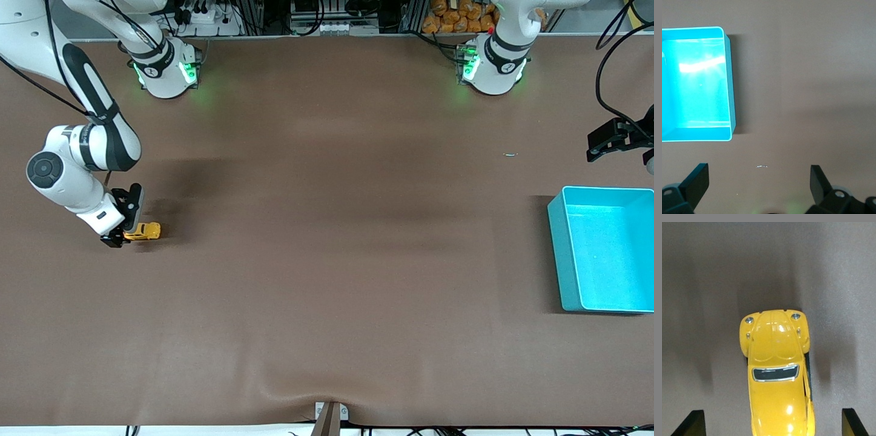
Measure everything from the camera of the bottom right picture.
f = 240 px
(1) Check which of the spot at pixel (833,428) and the car seen at (776,387) is farther from the camera.
Solution: the spot at pixel (833,428)
(2) Check if the spot at pixel (866,355) is closer to camera than the spot at pixel (857,419). (Y/N)
Solution: N
(3) How far away does the spot at pixel (848,307) sit from the point where this was shot, in inches?
Solution: about 6.6 inches
(4) Tell me the distance between the car seen at (776,387) and the spot at pixel (833,428). Answer in inches.
Solution: about 2.8 inches
(5) Tell me how far into the scene the spot at pixel (677,340) sits, measured from the camera. Answer in inches.
Solution: about 7.3 inches
(6) Which is at a greater distance from the camera, the spot at pixel (810,371) or the spot at pixel (758,405)?
Solution: the spot at pixel (810,371)
(7) Please determine how far apart the spot at pixel (758,405) and the spot at pixel (810,371) are. Answer in inches.
Solution: about 1.9 inches
